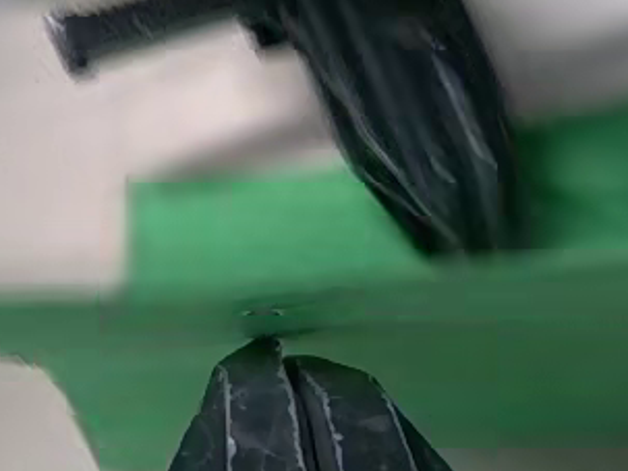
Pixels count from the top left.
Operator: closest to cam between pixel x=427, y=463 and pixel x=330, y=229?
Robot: pixel x=427, y=463
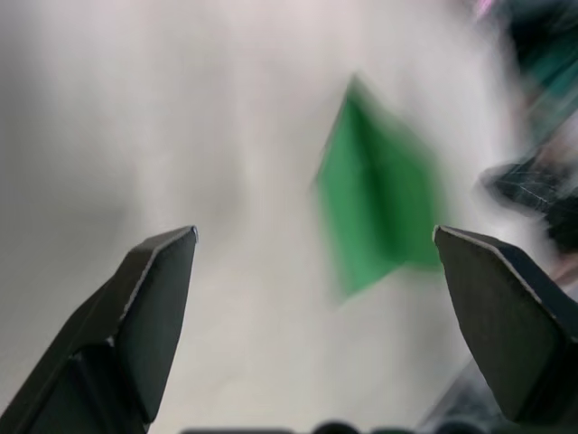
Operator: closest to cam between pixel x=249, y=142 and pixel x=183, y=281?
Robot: pixel x=183, y=281
